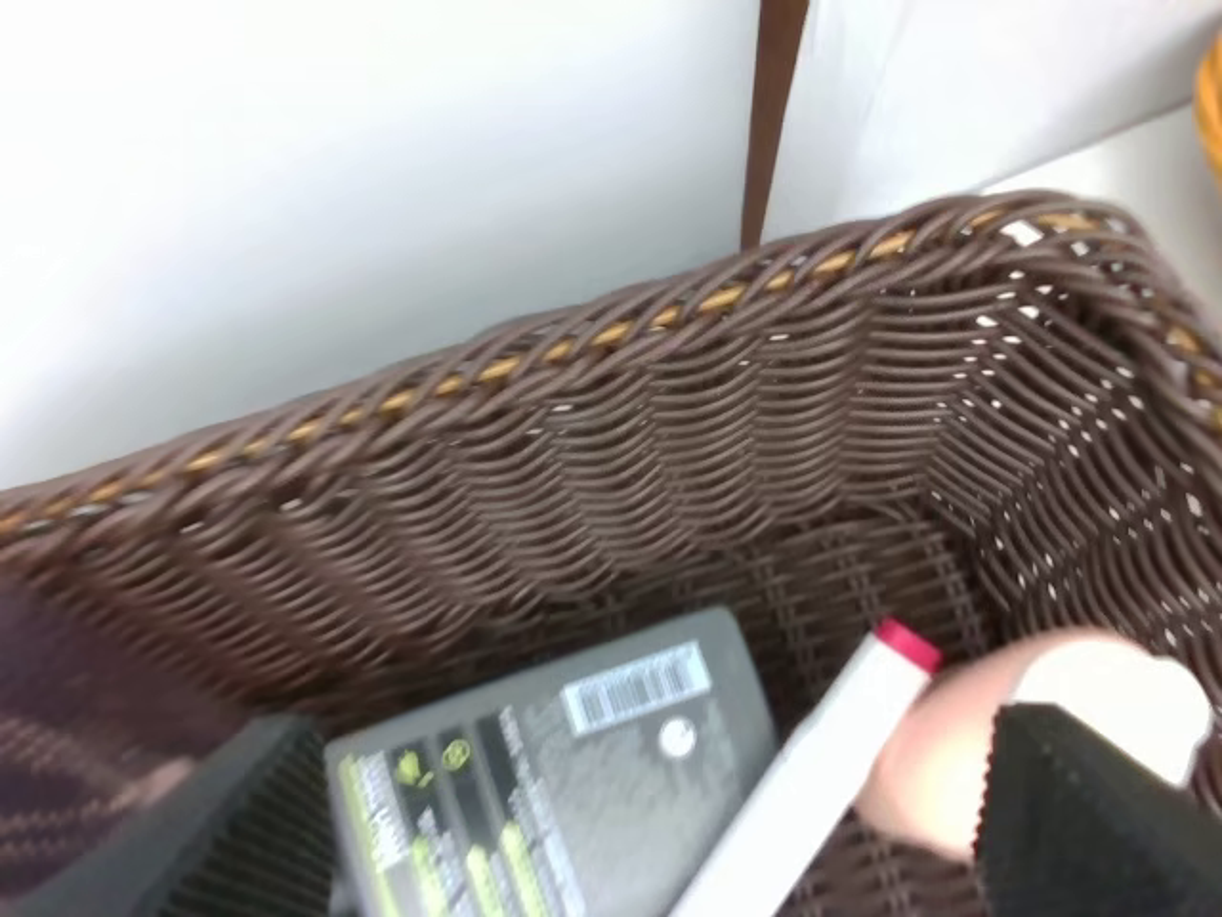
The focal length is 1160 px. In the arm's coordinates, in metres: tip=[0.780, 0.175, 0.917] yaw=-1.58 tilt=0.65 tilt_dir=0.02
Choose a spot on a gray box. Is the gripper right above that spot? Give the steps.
Gray box: at (556, 784)
Going straight down, the gripper lands at: (648, 753)
Error right in the picture ≈ -0.020 m
Error up in the picture ≈ -0.006 m
Picture right, in the arm's axes = (cos(yaw), sin(yaw)) = (cos(-1.58), sin(-1.58)) = (-0.009, -1.000)
Picture up, in the arm's axes = (-sin(yaw), cos(yaw)) = (1.000, -0.009)
Move = error right × picture right + error up × picture up = -0.020 × (-0.009, -1.000) + (-0.006) × (1.000, -0.009) = (-0.006, 0.020) m
New position = tip + move = (0.780, 0.175) + (-0.006, 0.020) = (0.774, 0.195) m
Distance to move = √((-0.006)² + 0.020²) = 0.021 m
Lined up (within 0.02 m)? 0.021 ≥ 0.02, so no
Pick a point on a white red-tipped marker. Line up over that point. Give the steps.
White red-tipped marker: at (812, 774)
Going straight down, the gripper lands at: (648, 753)
Error right in the picture ≈ 0.033 m
Error up in the picture ≈ -0.005 m
Picture right, in the arm's axes = (cos(yaw), sin(yaw)) = (cos(-1.58), sin(-1.58)) = (-0.009, -1.000)
Picture up, in the arm's axes = (-sin(yaw), cos(yaw)) = (1.000, -0.009)
Move = error right × picture right + error up × picture up = 0.033 × (-0.009, -1.000) + (-0.005) × (1.000, -0.009) = (-0.005, -0.033) m
New position = tip + move = (0.780, 0.175) + (-0.005, -0.033) = (0.775, 0.142) m
Distance to move = √((-0.005)² + (-0.033)²) = 0.033 m
Lined up to begin with (within 0.02 m)? 0.033 ≥ 0.02, so no
